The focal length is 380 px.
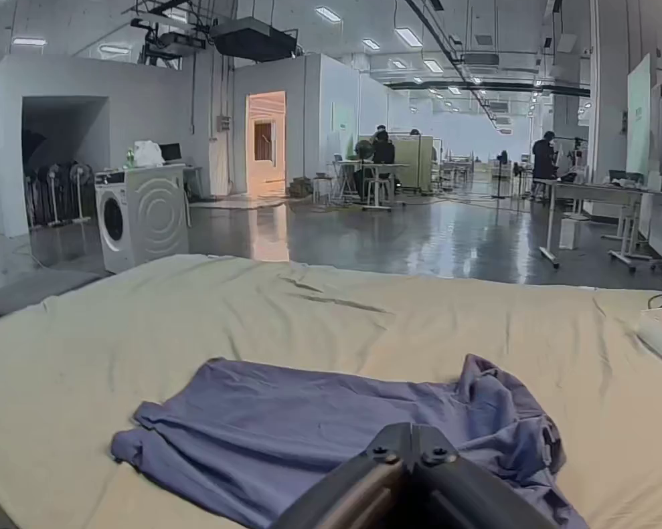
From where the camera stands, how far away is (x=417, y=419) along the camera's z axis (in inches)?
20.35

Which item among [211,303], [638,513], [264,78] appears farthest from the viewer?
[264,78]

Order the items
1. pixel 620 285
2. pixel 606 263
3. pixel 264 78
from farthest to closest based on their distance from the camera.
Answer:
pixel 264 78 > pixel 606 263 > pixel 620 285

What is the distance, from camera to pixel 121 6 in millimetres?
5489

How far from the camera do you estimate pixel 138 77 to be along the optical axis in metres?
6.504

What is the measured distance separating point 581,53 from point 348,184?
203.31 inches

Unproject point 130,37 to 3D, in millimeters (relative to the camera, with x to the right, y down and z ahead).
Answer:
(-4202, -4416, 6186)

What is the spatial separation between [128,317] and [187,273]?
38.6 centimetres

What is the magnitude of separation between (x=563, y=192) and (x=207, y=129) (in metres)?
6.968

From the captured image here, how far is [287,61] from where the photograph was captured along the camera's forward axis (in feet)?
23.522

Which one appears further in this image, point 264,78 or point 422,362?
point 264,78

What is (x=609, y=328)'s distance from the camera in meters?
0.722

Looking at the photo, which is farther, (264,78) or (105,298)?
(264,78)

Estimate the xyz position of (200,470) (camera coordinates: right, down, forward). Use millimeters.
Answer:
(-178, 259, 432)

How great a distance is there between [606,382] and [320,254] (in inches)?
123.01

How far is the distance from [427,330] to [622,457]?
0.489 metres

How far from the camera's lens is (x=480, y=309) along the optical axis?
90.0cm

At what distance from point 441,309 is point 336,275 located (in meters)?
0.404

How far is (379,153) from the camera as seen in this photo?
679.8 cm

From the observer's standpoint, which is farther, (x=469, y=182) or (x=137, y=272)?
(x=469, y=182)

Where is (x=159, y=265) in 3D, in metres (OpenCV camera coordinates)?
(-0.687, 0.001, 1.446)

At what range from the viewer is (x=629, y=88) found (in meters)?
3.214

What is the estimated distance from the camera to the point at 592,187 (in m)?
2.649
